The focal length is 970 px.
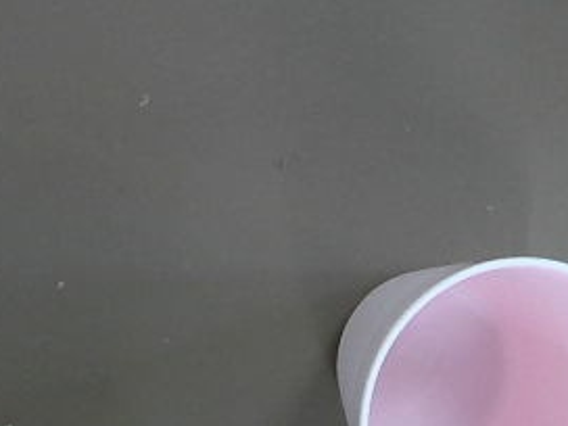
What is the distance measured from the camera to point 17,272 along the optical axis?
294 millimetres

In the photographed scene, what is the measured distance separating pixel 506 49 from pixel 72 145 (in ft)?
0.47

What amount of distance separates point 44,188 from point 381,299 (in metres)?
0.11

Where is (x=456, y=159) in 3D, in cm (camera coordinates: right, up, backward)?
(5.5, 1.7, -31.1)

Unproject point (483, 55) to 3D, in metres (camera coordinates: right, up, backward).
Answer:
(0.064, 0.051, -0.312)

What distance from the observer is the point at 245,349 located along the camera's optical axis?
11.94 inches

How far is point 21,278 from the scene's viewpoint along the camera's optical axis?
0.29 m

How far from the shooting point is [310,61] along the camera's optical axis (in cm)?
30.4

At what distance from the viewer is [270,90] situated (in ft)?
0.99

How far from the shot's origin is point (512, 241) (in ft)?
1.03

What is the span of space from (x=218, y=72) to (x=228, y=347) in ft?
0.28

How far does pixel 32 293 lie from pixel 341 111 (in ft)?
0.36

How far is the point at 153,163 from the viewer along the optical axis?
29.9 cm

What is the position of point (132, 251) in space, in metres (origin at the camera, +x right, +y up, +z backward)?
(-0.047, -0.012, -0.298)

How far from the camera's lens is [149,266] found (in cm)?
29.9

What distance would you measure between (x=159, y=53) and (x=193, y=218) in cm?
5.3

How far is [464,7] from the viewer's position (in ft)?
1.02

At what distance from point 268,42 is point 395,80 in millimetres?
42
